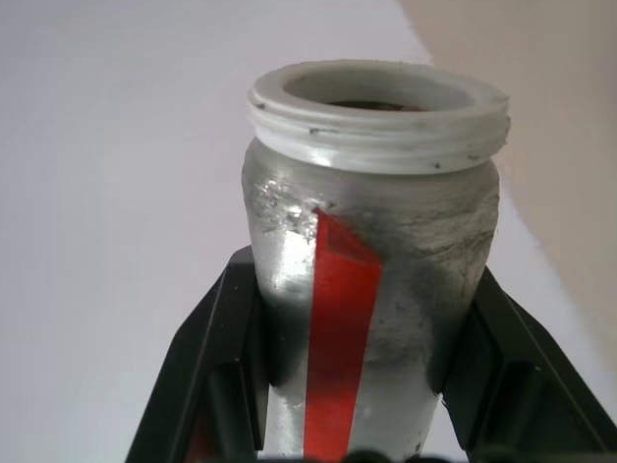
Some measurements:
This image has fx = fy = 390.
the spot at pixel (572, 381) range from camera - 2.4 inches
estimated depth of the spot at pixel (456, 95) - 2.6 inches
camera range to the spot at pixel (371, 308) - 2.3 inches
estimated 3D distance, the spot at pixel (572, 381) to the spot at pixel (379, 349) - 1.2 inches
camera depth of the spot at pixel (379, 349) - 2.5 inches
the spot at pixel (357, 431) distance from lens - 3.0 inches
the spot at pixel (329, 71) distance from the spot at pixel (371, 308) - 1.6 inches
